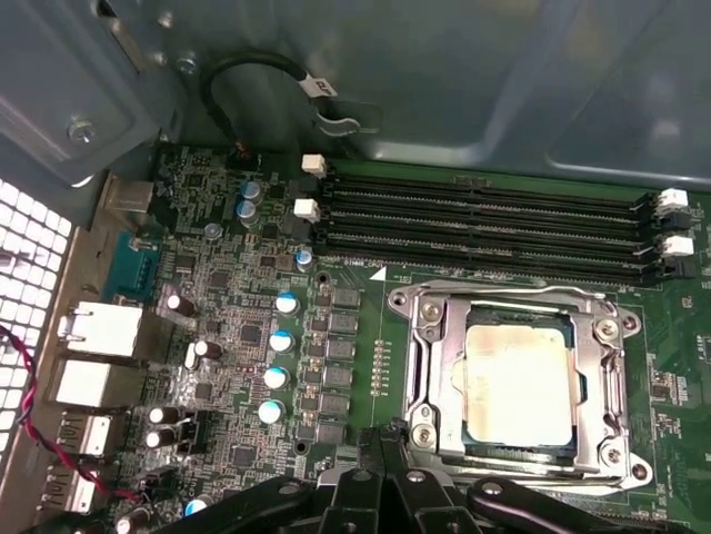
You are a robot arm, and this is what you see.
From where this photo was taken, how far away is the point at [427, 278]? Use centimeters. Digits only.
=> 18.5
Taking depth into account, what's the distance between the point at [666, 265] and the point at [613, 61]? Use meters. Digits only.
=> 0.084
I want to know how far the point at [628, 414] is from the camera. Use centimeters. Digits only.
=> 16.9
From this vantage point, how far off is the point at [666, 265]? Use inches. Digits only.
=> 6.7
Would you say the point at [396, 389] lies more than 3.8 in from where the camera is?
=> Yes
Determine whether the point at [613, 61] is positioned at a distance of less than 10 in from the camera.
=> Yes
